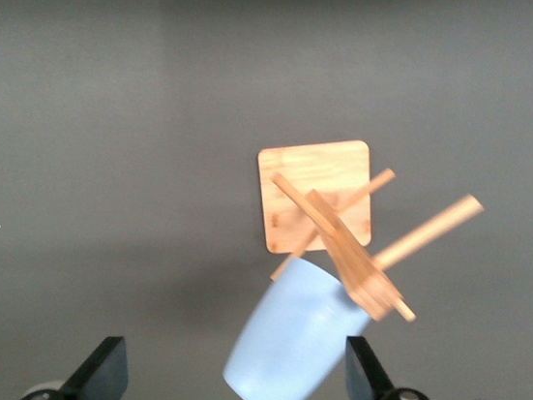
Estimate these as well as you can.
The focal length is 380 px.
> Quick question, how long is the small pale-blue plastic cup in inches?
4.3
> Could you tell me whether the small pale-blue plastic cup would fit into a gap 6 inches wide? (yes/no)
yes
